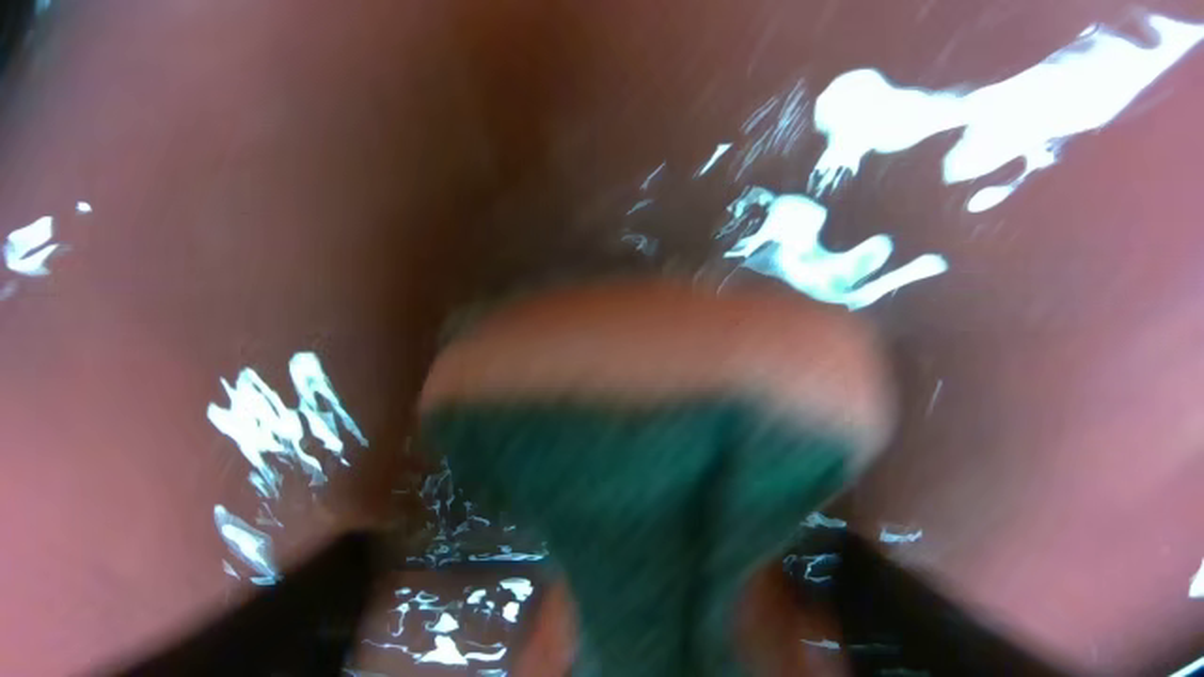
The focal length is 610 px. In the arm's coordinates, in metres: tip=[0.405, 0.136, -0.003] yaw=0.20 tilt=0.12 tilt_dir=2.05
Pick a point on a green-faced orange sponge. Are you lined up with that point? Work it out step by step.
Green-faced orange sponge: at (653, 412)
Going straight down, the gripper lands at: (598, 556)
Offset right in the image ≈ 0.006 m
Offset up in the image ≈ 0.031 m
Image right, in the arm's axes = (cos(yaw), sin(yaw)) = (cos(0.20), sin(0.20)) = (0.980, 0.199)
Image up, in the arm's axes = (-sin(yaw), cos(yaw)) = (-0.199, 0.980)
Move = offset right · image right + offset up · image up = 0.006 · (0.980, 0.199) + 0.031 · (-0.199, 0.980) = (0.000, 0.032) m
Goal = tip + move = (0.405, 0.136) + (0.000, 0.032) = (0.405, 0.168) m
Distance to move = √(0.000² + 0.032²) = 0.032 m
Lined up (within 0.02 m)? 0.032 ≥ 0.02, so no
